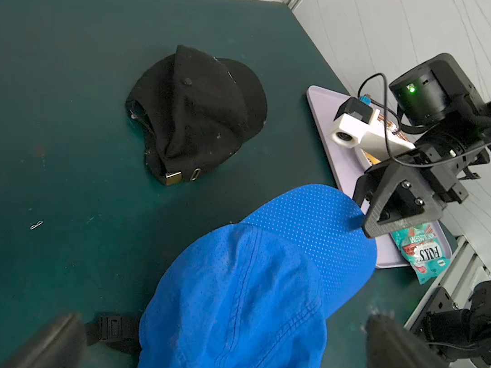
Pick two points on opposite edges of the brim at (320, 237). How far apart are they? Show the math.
Real size ~ 12.8 cm
Edge pixels: (282, 195), (363, 285)
Size in the image = sqrt((363 - 282)**2 + (285 - 195)**2) = 121 px
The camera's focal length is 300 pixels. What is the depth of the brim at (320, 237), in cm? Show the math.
Depth = focal length * real size / size in the image = 300 * 12.8 / 121 = 31.7 cm
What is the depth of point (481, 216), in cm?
67.4
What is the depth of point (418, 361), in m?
0.073
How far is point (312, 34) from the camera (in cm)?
86.5
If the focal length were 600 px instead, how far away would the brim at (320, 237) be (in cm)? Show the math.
Depth = focal length * real size / size in the image = 600 * 12.8 / 121 = 63.5 cm
